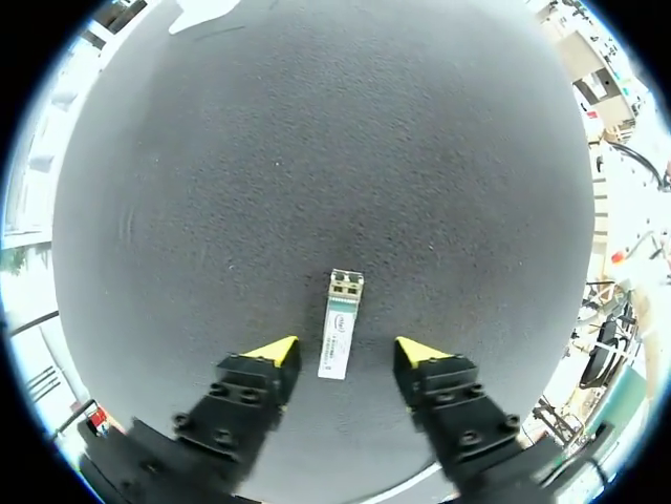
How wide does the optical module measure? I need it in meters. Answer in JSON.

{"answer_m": 0.013}

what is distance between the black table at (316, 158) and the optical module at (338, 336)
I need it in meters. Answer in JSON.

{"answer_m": 0.085}

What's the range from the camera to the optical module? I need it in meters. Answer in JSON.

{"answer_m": 0.098}

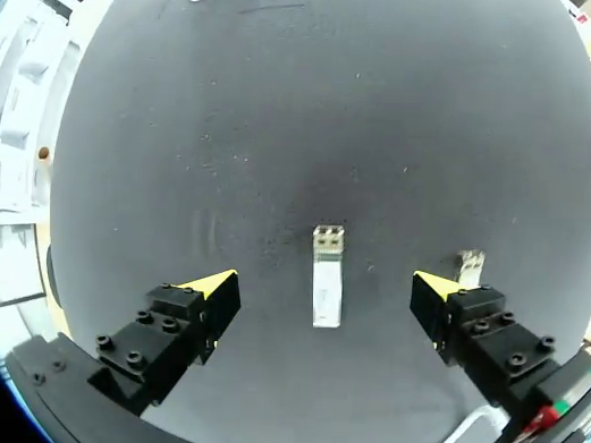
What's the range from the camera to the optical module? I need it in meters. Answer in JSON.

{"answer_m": 0.118}

